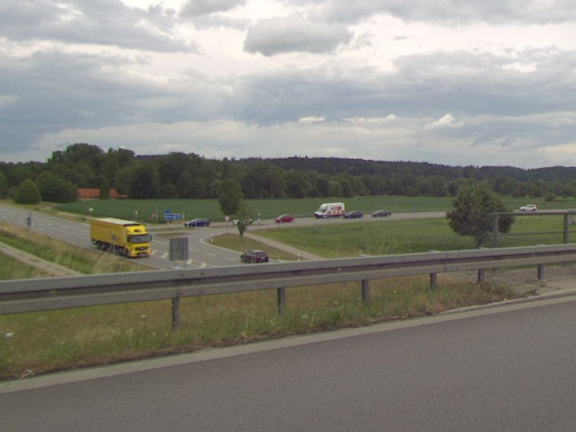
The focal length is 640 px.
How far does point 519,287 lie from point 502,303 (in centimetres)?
75

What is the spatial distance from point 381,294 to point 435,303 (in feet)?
3.06

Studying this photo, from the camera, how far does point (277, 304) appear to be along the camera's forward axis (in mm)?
9150

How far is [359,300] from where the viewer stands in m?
8.80

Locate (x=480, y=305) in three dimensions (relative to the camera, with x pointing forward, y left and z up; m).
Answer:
(8.91, -2.75, -1.24)

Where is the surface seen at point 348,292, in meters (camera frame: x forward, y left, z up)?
(9.57, -0.91, -1.10)

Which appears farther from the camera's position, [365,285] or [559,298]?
[559,298]

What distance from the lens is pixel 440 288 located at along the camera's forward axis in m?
9.63

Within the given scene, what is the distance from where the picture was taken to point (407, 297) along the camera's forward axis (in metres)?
8.77

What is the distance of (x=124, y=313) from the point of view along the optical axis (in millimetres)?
9449

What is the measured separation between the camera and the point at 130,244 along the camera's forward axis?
81.3 m

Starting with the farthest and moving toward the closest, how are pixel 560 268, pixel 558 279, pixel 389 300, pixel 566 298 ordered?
pixel 560 268 → pixel 558 279 → pixel 566 298 → pixel 389 300

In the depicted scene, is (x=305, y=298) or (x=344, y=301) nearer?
(x=344, y=301)

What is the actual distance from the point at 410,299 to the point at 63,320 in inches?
182

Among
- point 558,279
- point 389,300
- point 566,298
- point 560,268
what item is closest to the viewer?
point 389,300

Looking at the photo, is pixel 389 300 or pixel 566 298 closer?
pixel 389 300

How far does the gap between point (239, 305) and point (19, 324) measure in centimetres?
281

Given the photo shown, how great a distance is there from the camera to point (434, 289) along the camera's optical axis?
9.50 m

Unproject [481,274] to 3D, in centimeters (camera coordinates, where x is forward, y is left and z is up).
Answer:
(1142, -354, -104)

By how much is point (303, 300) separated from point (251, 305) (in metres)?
0.76

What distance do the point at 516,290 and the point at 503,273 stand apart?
1.89m

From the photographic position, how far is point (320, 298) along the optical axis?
31.2ft

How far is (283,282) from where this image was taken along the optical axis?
25.2 feet
